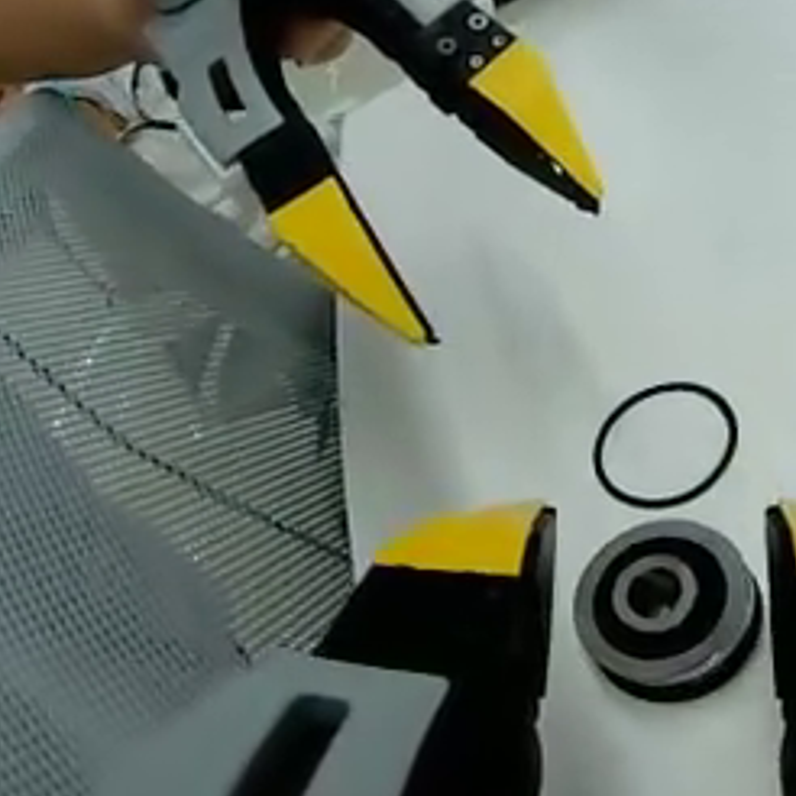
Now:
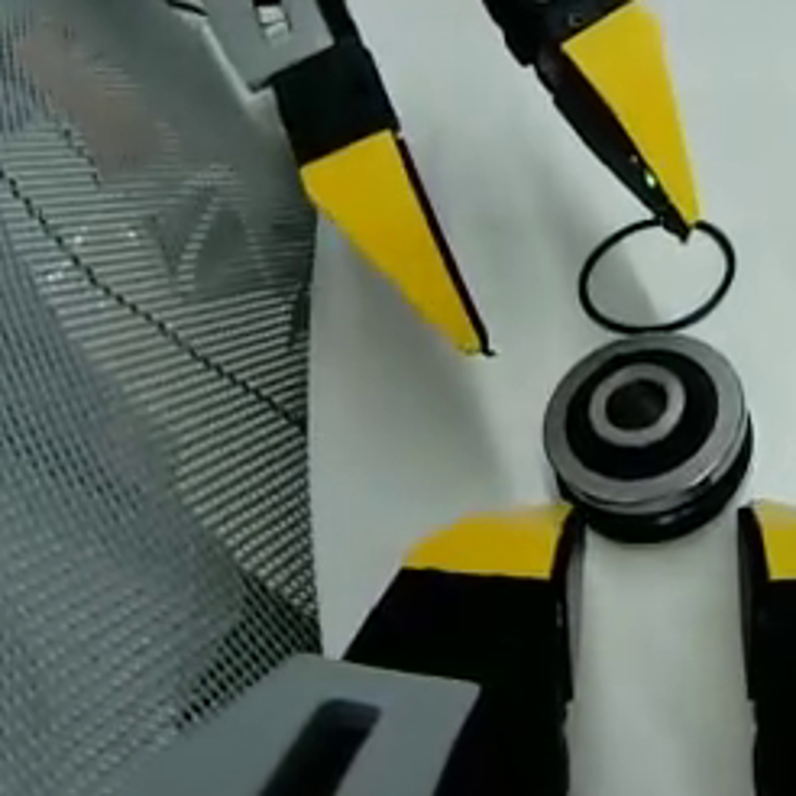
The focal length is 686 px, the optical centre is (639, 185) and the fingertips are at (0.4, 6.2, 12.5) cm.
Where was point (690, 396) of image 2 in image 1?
[702, 582]
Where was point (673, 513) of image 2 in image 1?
[696, 681]
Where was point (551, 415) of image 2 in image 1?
[580, 595]
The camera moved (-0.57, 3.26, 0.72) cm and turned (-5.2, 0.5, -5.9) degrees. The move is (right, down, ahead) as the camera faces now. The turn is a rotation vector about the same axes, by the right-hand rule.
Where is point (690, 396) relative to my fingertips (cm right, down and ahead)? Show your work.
Same point in image 1: (702, 582)
Lens distortion: too large to triangulate
Depth ≈ 13.1 cm
Right of the camera ≈ 1.0 cm
Down from the camera ≈ 4.2 cm
From the fingertips = (right, down, depth) − fingertips = (1.0, 4.2, 13.1) − (0.4, 6.2, 12.5) = (0.6, -2.0, 0.6) cm
Between the fingers? no
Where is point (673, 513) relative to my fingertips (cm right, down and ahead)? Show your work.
Same point in image 1: (696, 681)
Lens distortion: too large to triangulate
Depth ≈ 11.8 cm
Right of the camera ≈ 0.6 cm
Down from the camera ≈ 6.1 cm
From the fingertips = (right, down, depth) − fingertips = (0.6, 6.1, 11.8) − (0.4, 6.2, 12.5) = (0.2, -0.1, -0.7) cm
Between the fingers? yes
